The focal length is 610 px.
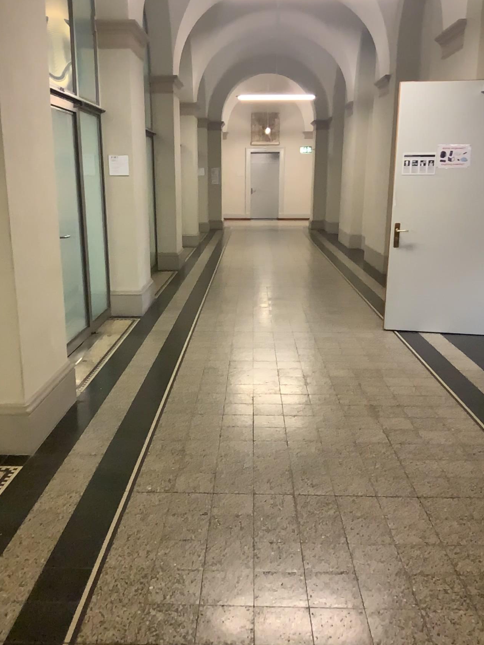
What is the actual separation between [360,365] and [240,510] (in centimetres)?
241

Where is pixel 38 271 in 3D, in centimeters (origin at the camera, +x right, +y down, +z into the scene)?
(-117, -29, 346)

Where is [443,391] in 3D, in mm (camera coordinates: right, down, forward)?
(1452, 495, 4394)

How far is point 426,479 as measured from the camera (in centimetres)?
312

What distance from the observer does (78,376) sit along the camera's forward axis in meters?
4.29

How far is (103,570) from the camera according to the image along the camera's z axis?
239 cm

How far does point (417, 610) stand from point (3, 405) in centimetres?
235

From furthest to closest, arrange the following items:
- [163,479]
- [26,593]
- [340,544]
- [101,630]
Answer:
[163,479] → [340,544] → [26,593] → [101,630]

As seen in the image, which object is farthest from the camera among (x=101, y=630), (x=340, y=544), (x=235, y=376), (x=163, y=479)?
(x=235, y=376)

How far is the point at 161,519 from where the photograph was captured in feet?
9.03

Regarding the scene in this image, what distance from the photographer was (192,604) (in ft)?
7.25

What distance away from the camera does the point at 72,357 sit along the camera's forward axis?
4.53m

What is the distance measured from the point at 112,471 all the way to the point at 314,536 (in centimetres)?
117

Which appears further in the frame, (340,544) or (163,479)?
(163,479)

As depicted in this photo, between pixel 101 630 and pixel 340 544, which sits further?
pixel 340 544

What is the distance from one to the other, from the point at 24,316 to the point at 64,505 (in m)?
1.08

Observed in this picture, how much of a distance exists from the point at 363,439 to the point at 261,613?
161 cm

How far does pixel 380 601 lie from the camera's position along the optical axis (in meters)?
2.23

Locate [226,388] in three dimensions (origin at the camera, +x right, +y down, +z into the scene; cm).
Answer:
(-11, 49, 448)

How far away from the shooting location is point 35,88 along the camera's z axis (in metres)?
3.25

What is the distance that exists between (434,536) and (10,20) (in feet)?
10.5

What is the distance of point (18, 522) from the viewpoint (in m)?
2.72
